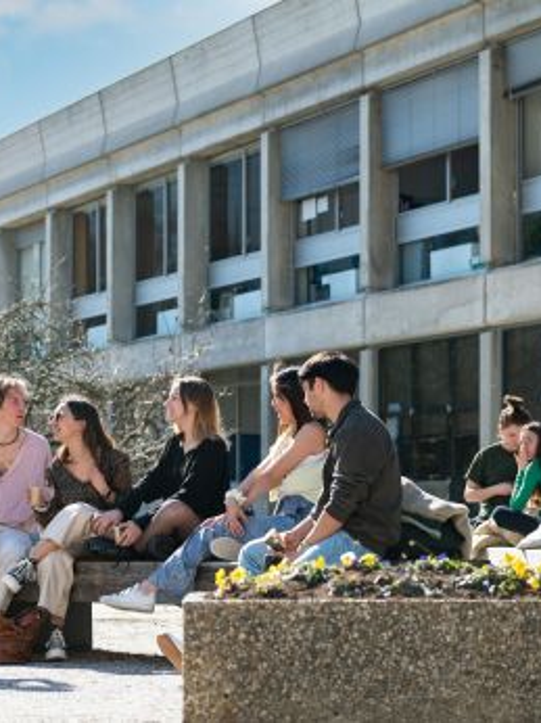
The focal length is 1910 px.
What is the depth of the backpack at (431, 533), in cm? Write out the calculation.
Edges: (389, 551), (463, 551)
True span ≈ 33.4 cm
Apparent span = 463 - 389 = 74 px
Distance from the camera = focal length * true span / apparent span = 1910 * 33.4 / 74 = 862.1 cm
